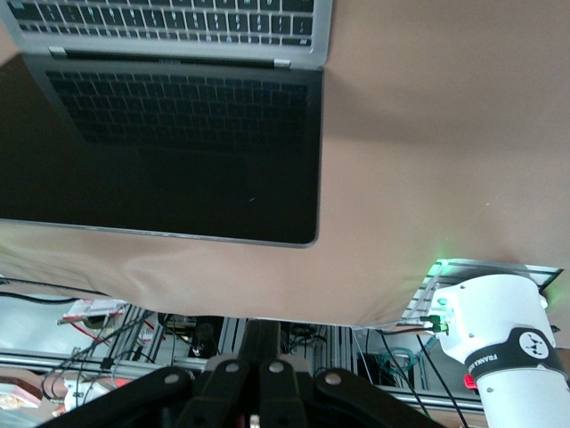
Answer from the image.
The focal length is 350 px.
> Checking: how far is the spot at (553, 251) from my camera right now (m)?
0.503 m
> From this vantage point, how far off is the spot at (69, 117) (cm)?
26.9 cm
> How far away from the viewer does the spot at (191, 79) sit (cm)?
31.0 cm
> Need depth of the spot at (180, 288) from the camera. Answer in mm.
655 mm
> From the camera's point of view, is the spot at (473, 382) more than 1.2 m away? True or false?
false
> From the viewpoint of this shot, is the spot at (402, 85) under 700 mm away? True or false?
true
